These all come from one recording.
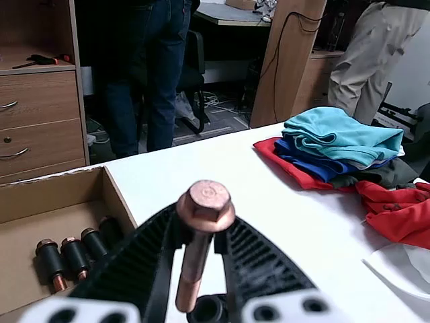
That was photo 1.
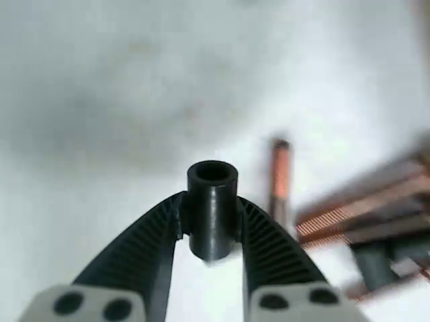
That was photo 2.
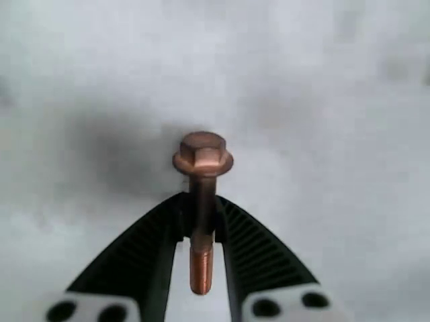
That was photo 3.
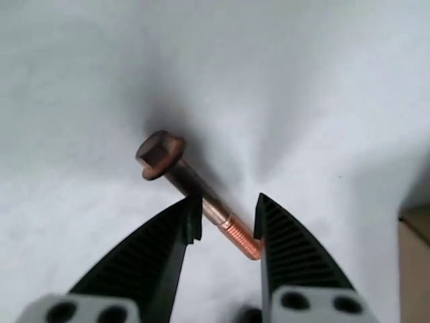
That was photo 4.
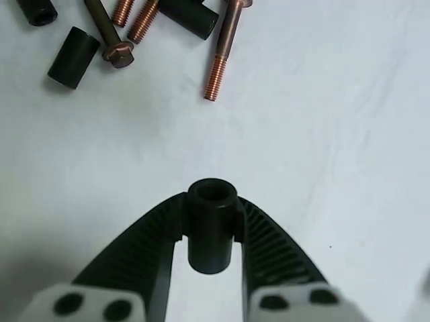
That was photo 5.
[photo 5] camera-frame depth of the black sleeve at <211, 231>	0.127 m.
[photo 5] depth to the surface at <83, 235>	0.207 m.
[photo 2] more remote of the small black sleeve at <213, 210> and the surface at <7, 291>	The surface at <7, 291>.
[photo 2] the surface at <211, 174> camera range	0.131 m.
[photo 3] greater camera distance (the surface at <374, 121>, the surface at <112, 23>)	The surface at <374, 121>.
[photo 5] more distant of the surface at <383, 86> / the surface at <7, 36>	The surface at <383, 86>.
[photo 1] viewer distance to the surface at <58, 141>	1.164 m.
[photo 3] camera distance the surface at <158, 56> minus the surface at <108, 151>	-0.021 m.
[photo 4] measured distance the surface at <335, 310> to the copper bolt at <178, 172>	0.076 m.
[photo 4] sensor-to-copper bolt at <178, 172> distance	0.126 m.
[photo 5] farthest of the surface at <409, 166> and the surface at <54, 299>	The surface at <409, 166>.
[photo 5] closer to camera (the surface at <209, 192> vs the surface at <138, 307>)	The surface at <138, 307>.
